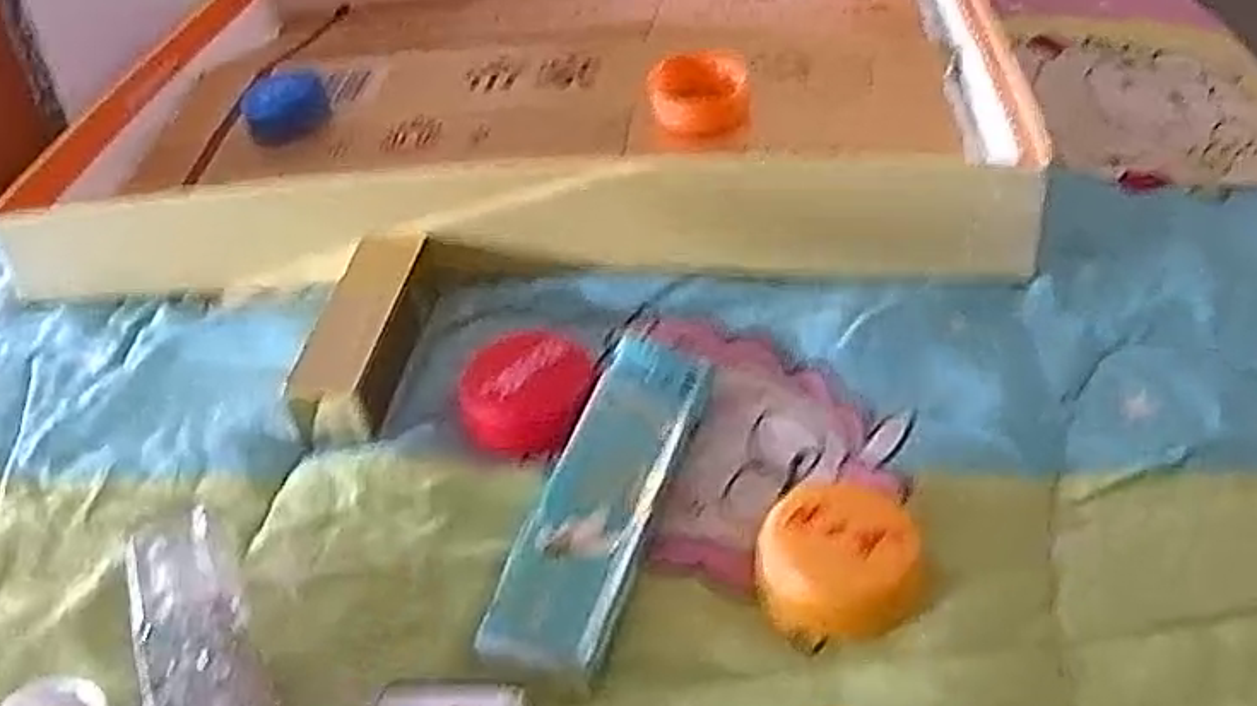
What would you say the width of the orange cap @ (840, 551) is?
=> 1.2 in
